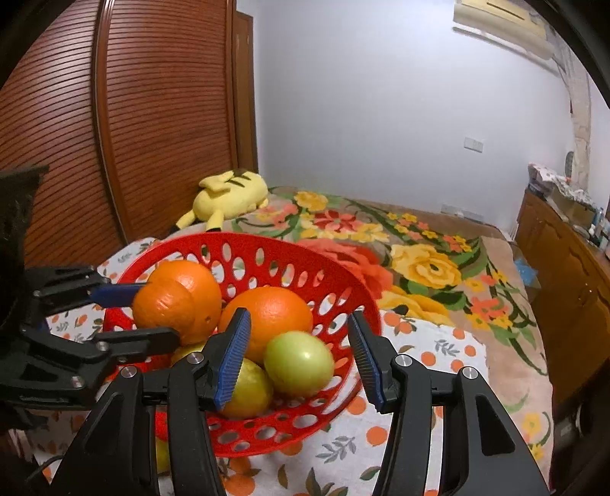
How far into the scene is the point at <235, 145>, counting from the camera? Roughly is fine.
Roughly 4 ft.

For this image, is the point at <383, 408> less than 0.4 ft away from the camera?
Yes.

Depth of the point at <373, 75> from the viewer? Roughly is fine.
Roughly 5 ft.

From where this photo was taken, how far away is the point at <375, 63>? Roughly is fine.
Roughly 4 ft.

What depth would a depth sensor at the camera report for the point at <335, 209>? Roughly is fine.
Roughly 4 ft.

Now determine: the point at <222, 361> or the point at <352, 79>, which is farther from the camera?
The point at <352, 79>.

Say how far the point at <383, 408> is from the point at <335, 209>. Roughly is fine.
Roughly 4 ft.

